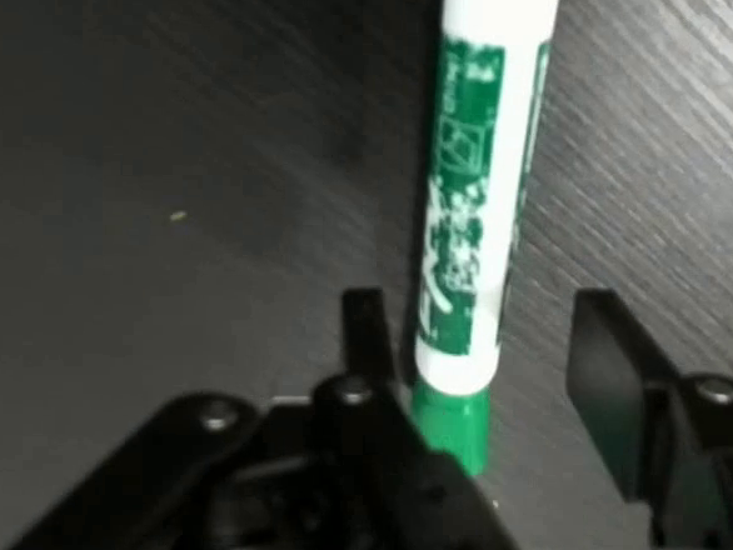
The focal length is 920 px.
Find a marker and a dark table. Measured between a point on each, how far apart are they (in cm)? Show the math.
Marker: at (490, 158), depth ≈ 15.9 cm
Dark table: at (64, 108), depth ≈ 17.0 cm
Gap across the image ≈ 7.8 cm
Depth gap = 17.0 - 15.9 = 1.1 cm
Distance = √(gap across the image² + depth gap²) = √(7.8² + 1.1²) = 7.9 cm
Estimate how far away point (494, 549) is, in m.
0.089
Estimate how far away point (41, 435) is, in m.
0.218
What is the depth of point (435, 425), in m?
0.198
